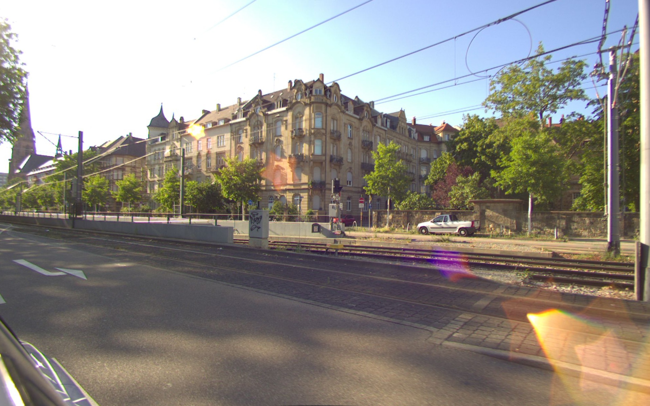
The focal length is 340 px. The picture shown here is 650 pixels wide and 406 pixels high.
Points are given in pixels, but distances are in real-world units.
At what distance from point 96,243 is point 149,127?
69367 millimetres

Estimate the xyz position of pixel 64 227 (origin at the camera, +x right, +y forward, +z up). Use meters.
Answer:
(-18.51, 24.49, -1.84)

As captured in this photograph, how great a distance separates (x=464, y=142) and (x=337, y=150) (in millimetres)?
18768

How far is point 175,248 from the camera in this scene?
1271cm

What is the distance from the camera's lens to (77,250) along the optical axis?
12.0 metres

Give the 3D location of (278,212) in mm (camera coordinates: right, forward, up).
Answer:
(-5138, 41662, -1306)

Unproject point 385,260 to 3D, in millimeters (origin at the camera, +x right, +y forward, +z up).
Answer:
(2414, 12449, -2097)

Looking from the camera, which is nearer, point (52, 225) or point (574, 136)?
point (574, 136)

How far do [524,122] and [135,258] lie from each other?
24206mm

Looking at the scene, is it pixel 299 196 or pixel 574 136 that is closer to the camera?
pixel 574 136

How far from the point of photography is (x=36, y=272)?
7.89 meters

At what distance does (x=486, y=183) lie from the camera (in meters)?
31.8

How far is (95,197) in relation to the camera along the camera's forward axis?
6905 cm

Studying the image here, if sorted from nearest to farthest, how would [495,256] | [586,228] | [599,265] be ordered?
[599,265] < [495,256] < [586,228]

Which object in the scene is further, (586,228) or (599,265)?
(586,228)

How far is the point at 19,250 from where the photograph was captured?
11933 millimetres

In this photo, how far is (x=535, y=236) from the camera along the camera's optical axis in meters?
21.6

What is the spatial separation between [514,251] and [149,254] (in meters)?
13.5

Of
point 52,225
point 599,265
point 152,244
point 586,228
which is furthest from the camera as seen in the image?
point 52,225

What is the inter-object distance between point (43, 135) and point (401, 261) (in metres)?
25.3

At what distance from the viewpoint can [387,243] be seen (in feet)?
55.2

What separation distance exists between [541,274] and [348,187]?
41.9 metres

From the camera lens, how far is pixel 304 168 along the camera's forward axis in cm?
4660
